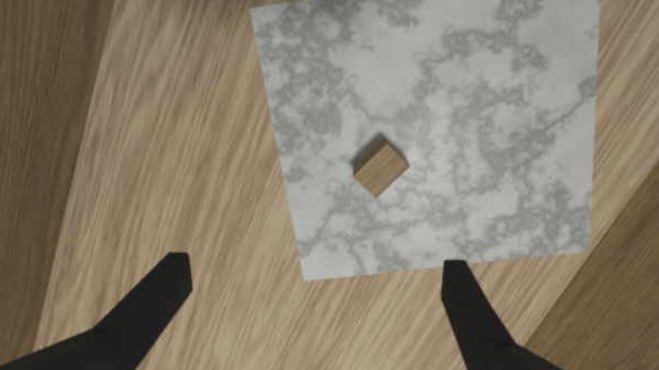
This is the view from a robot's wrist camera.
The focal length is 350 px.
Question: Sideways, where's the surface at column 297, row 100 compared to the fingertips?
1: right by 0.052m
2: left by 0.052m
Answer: 2

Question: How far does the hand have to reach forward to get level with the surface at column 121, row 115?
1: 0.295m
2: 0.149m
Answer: 1

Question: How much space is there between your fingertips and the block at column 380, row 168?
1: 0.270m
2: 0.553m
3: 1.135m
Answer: 1

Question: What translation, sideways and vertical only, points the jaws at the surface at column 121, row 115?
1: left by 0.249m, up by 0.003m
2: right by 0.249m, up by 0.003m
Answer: 1

